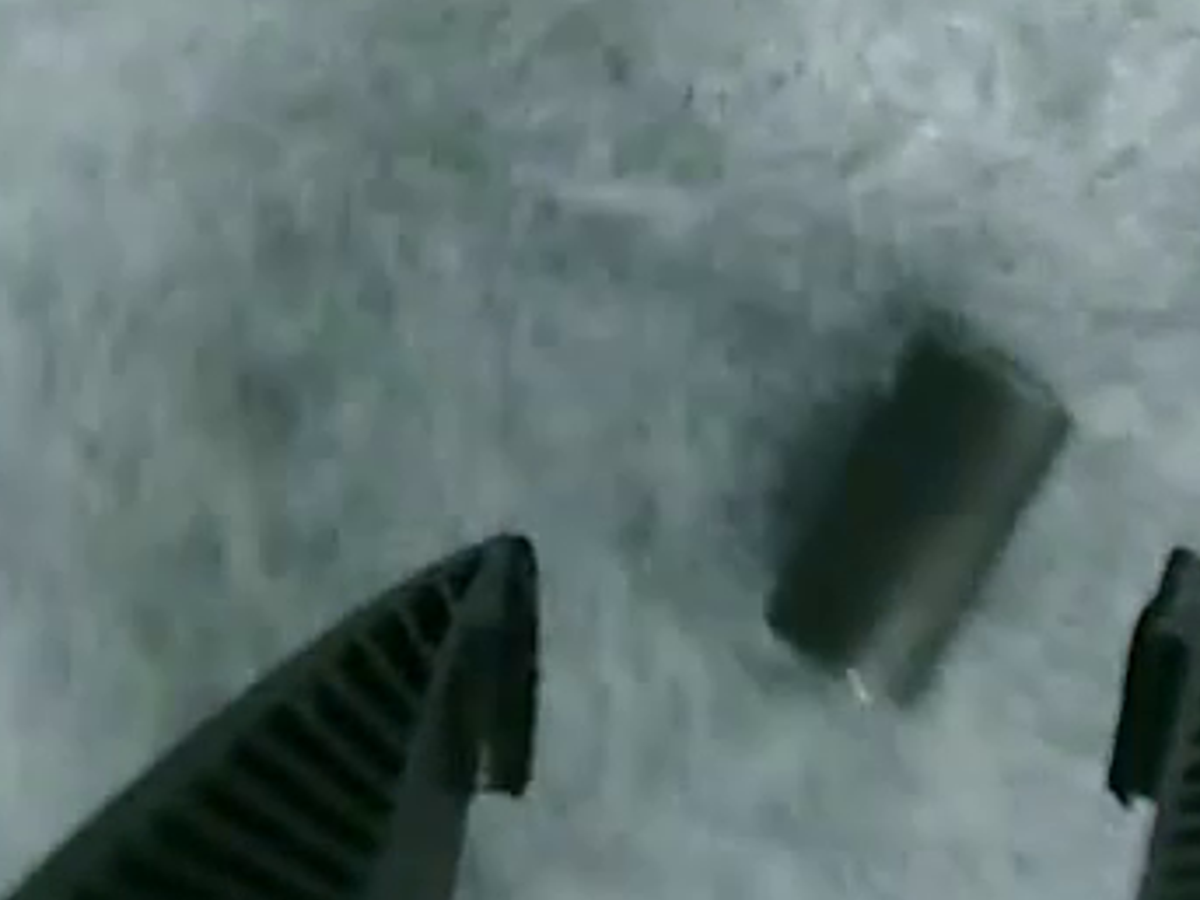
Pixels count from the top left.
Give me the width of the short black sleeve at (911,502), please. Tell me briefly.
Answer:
Maybe 17 mm.
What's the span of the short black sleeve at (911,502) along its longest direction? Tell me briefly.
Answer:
Roughly 34 mm.
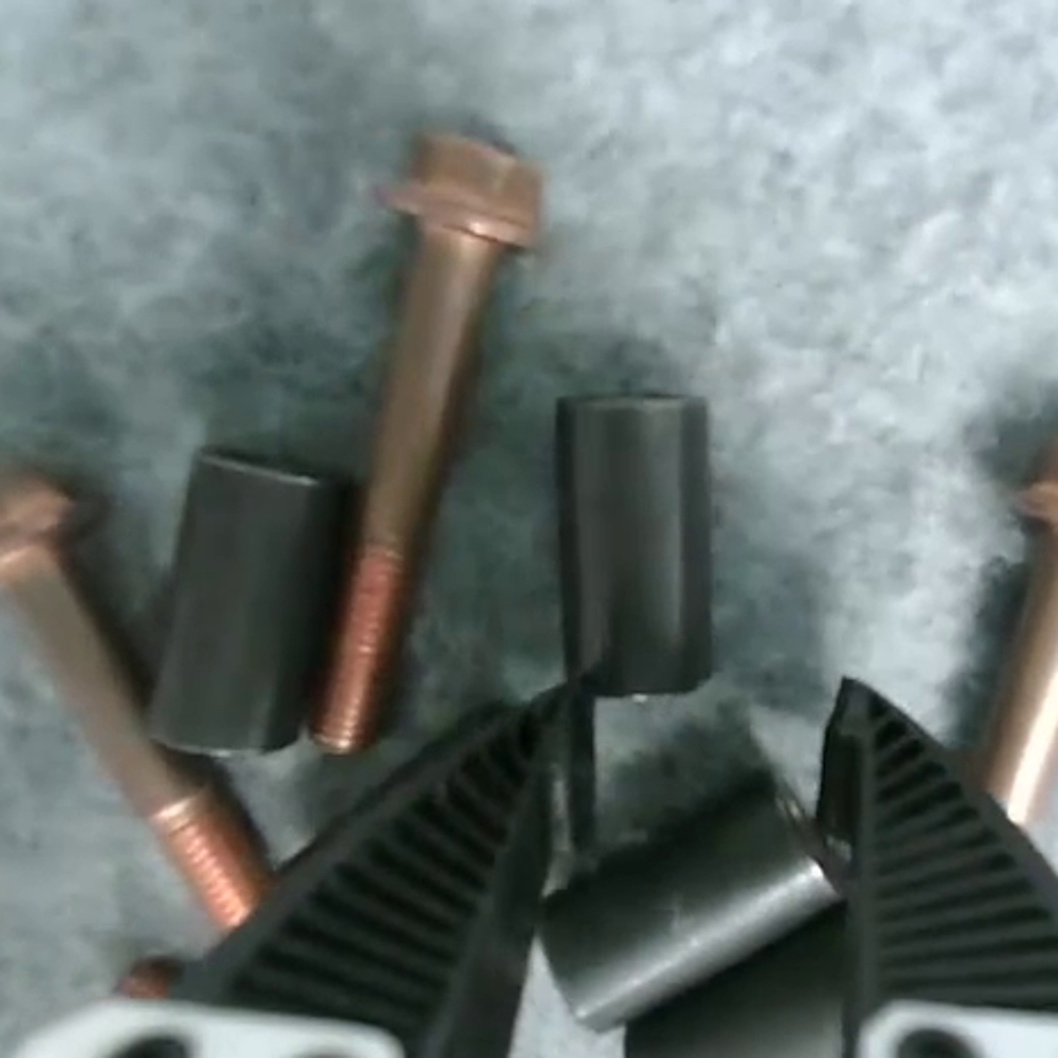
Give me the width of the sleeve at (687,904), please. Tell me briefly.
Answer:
Maybe 16 mm.
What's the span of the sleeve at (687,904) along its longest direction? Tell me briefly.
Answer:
Roughly 32 mm.
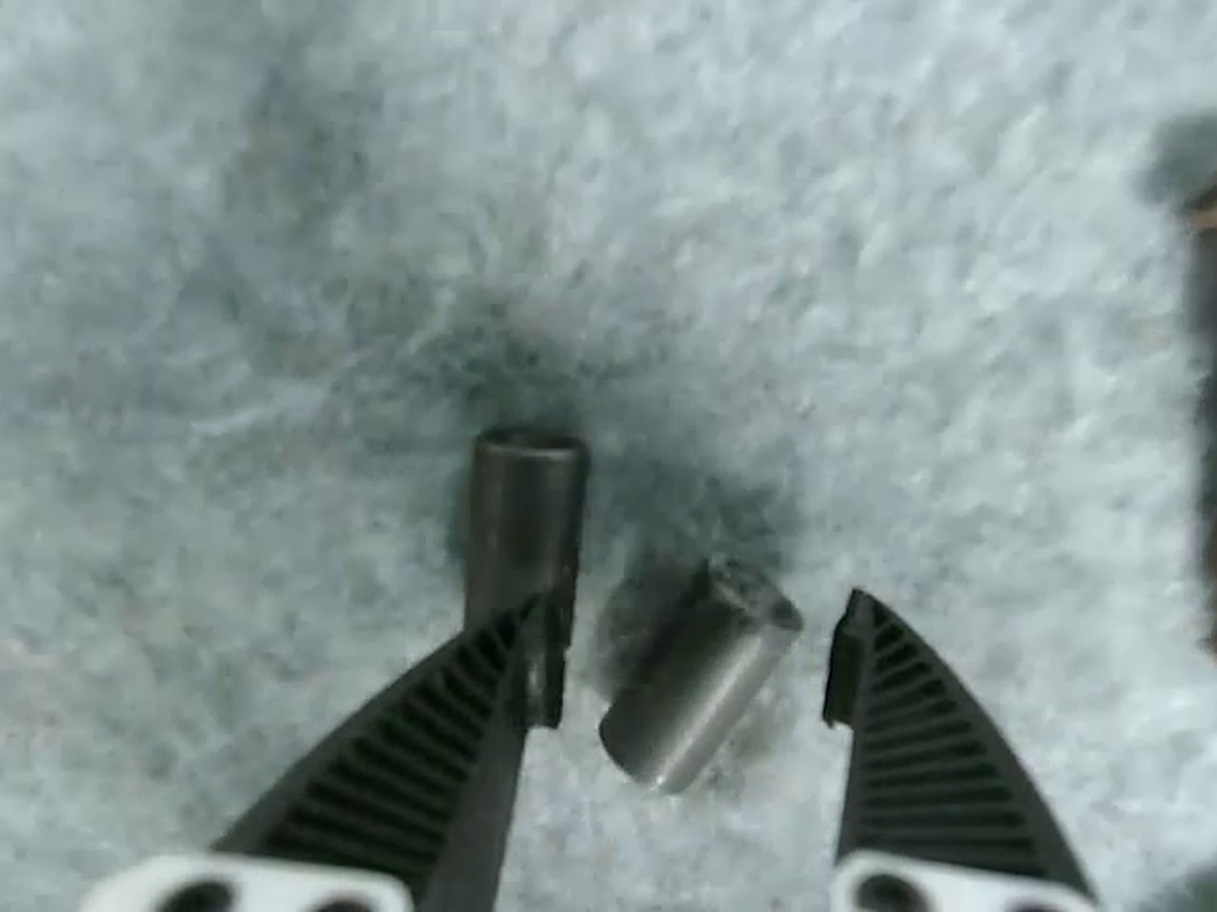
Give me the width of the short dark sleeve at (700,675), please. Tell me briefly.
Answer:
Maybe 17 mm.
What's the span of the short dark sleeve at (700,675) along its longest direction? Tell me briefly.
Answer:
Roughly 36 mm.
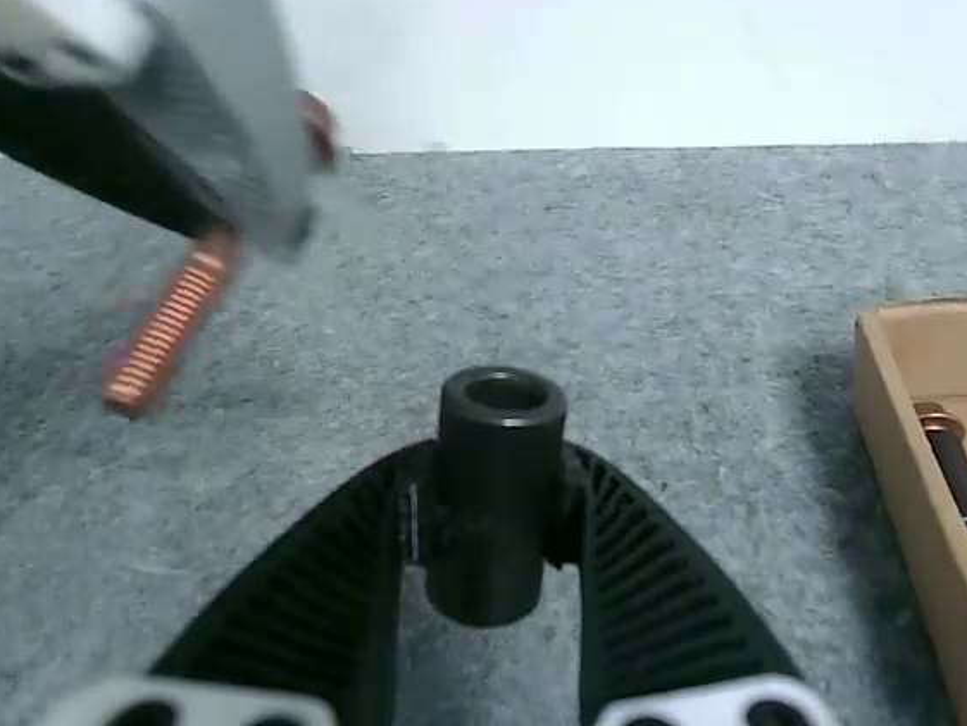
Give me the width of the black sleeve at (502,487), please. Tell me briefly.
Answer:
Maybe 22 mm.
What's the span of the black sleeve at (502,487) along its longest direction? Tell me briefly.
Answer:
Roughly 40 mm.
